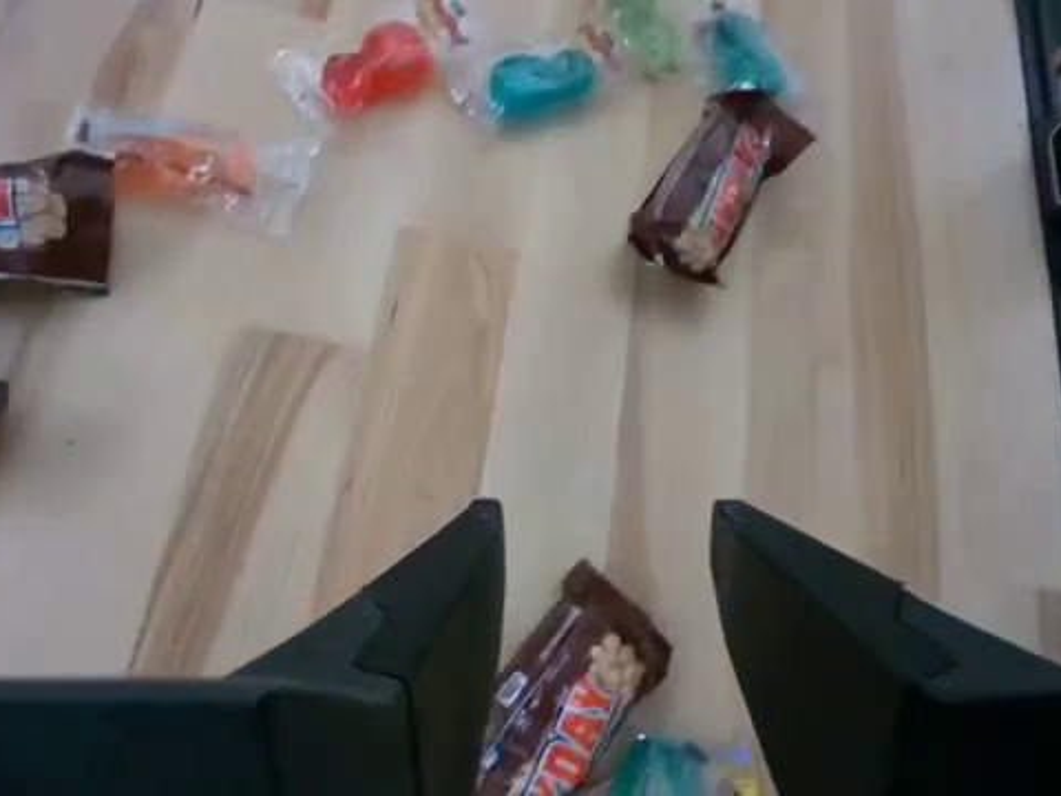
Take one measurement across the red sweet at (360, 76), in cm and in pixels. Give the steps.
Real size ≈ 4.4 cm
Edges: (325, 94), (426, 44)
Size in pixels = √((426 − 325)² + (94 − 44)²) = 113 px
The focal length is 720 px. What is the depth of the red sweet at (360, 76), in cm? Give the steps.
Distance from the camera = focal length × real size ÷ size in pixels = 720 × 4.4 ÷ 113 = 28.0 cm
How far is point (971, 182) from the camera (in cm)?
31.9
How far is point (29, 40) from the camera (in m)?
0.243
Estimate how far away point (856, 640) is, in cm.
6.5
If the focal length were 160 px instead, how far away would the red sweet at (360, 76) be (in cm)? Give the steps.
Distance from the camera = focal length × real size ÷ size in pixels = 160 × 4.4 ÷ 113 = 6.2 cm
